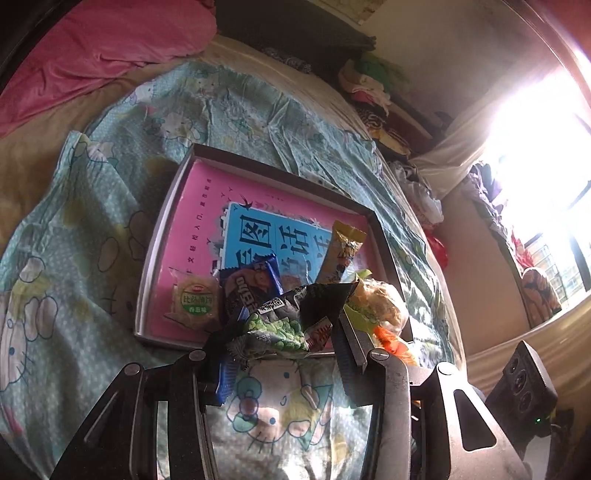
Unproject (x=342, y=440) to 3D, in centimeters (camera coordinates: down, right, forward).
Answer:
(19.8, 5.4, 17.6)

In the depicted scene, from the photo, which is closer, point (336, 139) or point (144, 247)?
point (144, 247)

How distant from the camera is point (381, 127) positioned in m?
1.37

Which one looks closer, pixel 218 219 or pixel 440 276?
pixel 218 219

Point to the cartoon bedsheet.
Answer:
(74,258)

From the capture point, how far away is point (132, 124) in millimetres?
241

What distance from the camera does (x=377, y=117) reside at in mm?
1320

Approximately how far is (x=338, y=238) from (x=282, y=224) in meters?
0.09

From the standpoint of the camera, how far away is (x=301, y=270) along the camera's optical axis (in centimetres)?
25.9

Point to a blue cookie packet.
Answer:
(252, 286)

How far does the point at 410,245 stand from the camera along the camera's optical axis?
1.508 feet

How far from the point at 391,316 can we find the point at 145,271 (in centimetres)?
23.8

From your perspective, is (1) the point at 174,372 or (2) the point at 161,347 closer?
(1) the point at 174,372

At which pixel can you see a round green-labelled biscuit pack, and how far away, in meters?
[193, 301], 0.176 meters

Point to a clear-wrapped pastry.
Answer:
(382, 302)

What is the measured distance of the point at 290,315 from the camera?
0.325ft

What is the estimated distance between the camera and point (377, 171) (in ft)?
2.05

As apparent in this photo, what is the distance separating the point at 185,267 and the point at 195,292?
1.03 inches

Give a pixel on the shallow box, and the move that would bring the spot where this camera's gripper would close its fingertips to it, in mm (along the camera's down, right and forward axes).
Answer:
[162, 236], offset (-50, -119, 58)

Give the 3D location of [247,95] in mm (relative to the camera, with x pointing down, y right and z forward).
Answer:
(-370, -102, 437)

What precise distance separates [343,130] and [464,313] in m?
1.50

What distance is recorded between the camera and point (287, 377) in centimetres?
19.0

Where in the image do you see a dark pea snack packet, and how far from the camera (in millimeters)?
(286, 325), 96 millimeters
